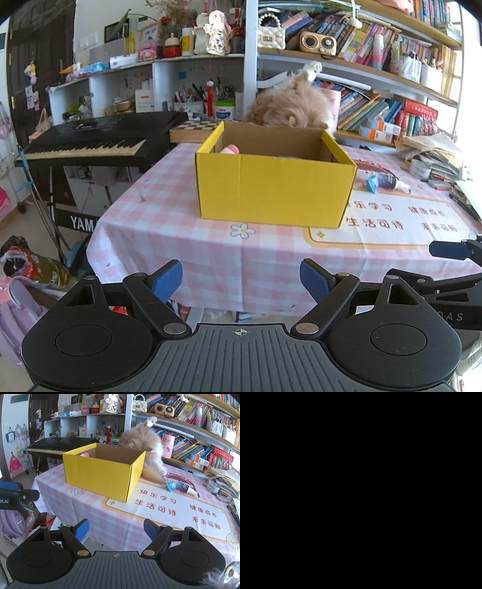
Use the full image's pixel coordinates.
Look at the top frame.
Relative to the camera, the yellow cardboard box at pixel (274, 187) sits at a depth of 0.324m.
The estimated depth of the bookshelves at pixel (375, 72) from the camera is 0.616m.
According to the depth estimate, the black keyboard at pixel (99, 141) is 0.689m from the camera.
